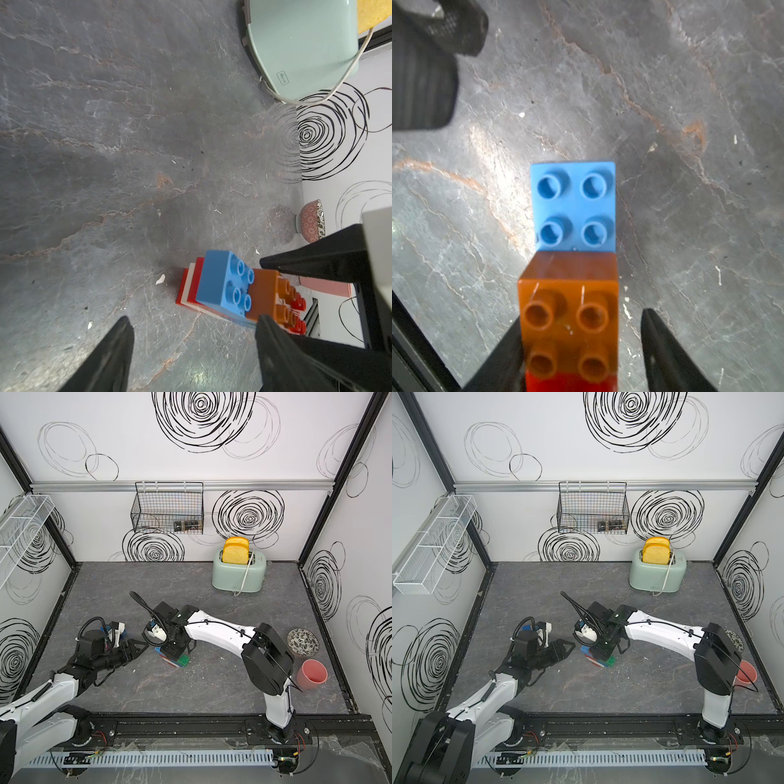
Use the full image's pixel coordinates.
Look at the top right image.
> Is the robot's tool lined up with the blue brick located at (572, 207), allowing 20 millimetres of error?
no
> Tell me the along-axis distance from the gripper's tips to the blue brick located at (572, 207). [mm] Reply in plain English.
About 9 millimetres.
> Is the separation between the orange brick located at (568, 304) and the tool tip below 80 millimetres?
yes
